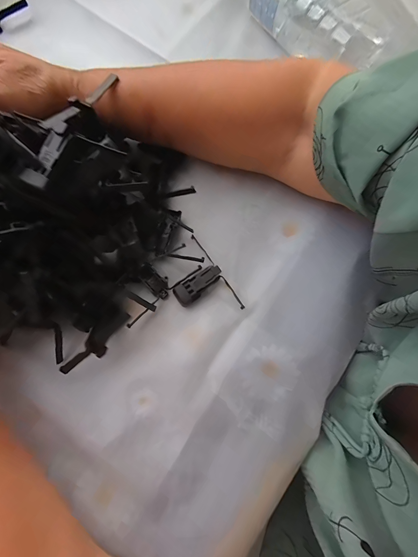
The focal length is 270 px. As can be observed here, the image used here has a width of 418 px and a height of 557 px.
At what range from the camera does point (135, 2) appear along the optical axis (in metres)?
0.32

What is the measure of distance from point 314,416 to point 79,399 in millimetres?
199

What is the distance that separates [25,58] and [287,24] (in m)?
0.26

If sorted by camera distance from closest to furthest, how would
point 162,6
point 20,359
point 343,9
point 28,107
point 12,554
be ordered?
point 12,554
point 28,107
point 20,359
point 343,9
point 162,6

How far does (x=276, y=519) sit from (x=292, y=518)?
1.7 cm

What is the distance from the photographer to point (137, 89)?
0.719 ft

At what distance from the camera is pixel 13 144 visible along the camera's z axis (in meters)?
0.17

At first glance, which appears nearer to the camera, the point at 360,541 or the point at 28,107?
the point at 360,541

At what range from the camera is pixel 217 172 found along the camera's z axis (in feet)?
0.91

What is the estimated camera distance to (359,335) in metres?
0.26

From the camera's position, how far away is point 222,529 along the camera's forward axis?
20.7 centimetres

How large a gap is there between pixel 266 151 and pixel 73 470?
0.32m

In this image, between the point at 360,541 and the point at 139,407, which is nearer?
the point at 360,541

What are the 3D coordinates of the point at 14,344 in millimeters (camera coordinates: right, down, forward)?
(-170, 57, 236)

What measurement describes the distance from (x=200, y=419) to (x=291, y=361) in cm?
9.4

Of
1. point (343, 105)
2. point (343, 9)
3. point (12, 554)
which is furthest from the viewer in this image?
point (343, 9)

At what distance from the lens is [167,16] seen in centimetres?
31.7

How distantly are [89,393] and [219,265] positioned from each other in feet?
0.54

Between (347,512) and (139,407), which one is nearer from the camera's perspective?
(347,512)

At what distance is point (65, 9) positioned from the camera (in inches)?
12.10

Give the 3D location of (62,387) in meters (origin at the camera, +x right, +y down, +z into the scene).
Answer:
(-0.124, 0.092, 0.229)

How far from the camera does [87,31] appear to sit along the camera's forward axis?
30.7cm

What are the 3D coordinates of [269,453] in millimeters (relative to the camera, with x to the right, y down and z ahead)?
(51, 146, 226)
